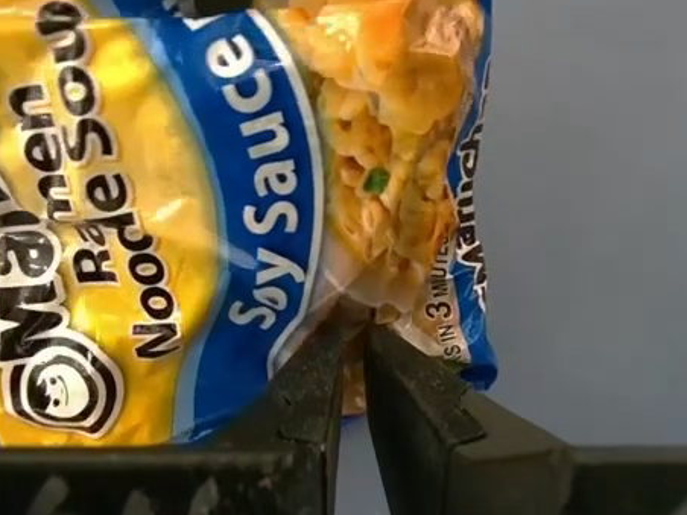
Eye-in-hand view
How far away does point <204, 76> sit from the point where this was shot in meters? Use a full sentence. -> The z-distance from the camera to point <204, 76> is 0.074 m.
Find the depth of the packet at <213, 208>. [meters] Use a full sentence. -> From the lens, the packet at <213, 208> is about 0.081 m away.
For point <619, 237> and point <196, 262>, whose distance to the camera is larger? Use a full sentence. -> In terms of distance to the camera, between point <619, 237> and point <196, 262> the larger belongs to point <619, 237>.
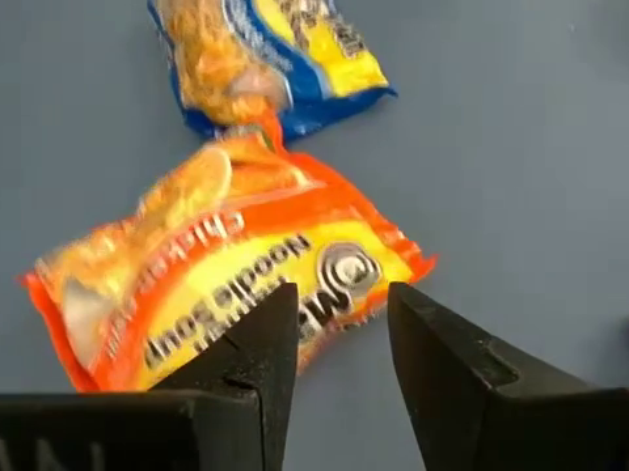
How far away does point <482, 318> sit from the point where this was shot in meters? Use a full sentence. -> The z-distance from the camera to point <482, 318> is 0.180 m.
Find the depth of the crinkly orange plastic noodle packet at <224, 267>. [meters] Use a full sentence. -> From the lens, the crinkly orange plastic noodle packet at <224, 267> is about 0.148 m away.
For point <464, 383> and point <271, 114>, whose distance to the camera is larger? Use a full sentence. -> In terms of distance to the camera, between point <464, 383> and point <271, 114> the larger belongs to point <271, 114>.
